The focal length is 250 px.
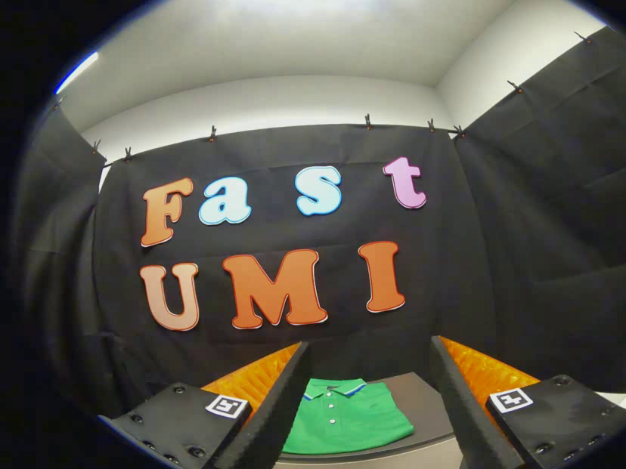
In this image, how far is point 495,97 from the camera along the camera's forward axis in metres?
1.249

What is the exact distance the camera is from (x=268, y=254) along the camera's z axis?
43.33 inches

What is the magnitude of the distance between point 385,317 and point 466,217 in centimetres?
81.8

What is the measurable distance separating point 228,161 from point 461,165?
147.7 centimetres

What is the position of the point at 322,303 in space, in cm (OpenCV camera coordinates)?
(3.2, 34.4, 103.9)

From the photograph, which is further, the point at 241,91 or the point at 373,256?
the point at 241,91

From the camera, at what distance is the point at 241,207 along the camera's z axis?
1204 mm

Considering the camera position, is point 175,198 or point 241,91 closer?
point 175,198

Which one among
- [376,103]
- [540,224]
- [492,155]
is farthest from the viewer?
[376,103]

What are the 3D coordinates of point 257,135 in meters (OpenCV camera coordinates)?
(-0.375, -0.695, 1.410)

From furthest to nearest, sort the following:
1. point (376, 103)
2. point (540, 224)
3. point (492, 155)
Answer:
point (376, 103), point (492, 155), point (540, 224)

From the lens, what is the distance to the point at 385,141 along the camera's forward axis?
1.409 meters

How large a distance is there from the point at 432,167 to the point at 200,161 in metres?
1.403

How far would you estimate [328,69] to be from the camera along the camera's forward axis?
1.897 metres

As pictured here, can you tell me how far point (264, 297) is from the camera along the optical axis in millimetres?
1027

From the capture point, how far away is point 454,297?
107.2 cm

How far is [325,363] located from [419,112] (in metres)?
2.277

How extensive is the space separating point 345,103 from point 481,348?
224.4 cm

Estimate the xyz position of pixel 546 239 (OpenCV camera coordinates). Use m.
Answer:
(1.095, 0.012, 0.794)

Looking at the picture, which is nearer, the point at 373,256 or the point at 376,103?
the point at 373,256

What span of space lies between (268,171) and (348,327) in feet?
3.230

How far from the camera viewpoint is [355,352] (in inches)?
38.19

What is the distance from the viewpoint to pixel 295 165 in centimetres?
131.4
